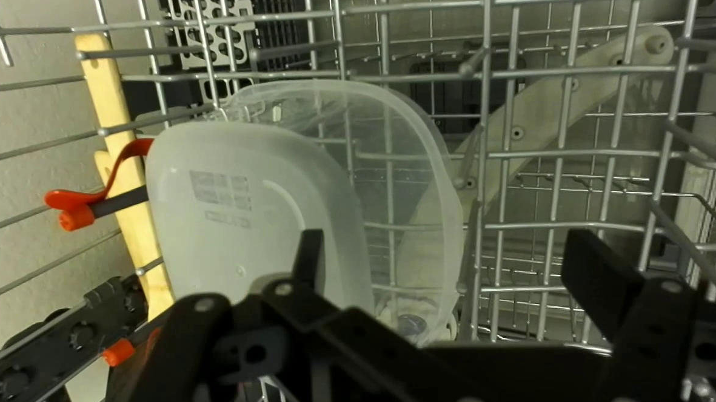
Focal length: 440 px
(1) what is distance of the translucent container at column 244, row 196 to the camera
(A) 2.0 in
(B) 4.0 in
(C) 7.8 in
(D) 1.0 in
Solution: C
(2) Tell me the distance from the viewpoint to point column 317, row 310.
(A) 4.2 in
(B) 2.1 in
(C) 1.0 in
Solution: A
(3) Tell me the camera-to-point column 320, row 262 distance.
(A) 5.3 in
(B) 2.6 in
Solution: A
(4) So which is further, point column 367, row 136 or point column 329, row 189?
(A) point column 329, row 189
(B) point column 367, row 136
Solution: B
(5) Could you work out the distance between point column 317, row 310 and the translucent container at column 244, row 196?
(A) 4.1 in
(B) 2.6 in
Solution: A
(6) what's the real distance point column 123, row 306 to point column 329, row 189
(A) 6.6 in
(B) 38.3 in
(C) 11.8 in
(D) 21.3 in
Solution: C
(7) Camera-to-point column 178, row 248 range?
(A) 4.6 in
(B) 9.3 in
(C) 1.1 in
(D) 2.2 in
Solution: B
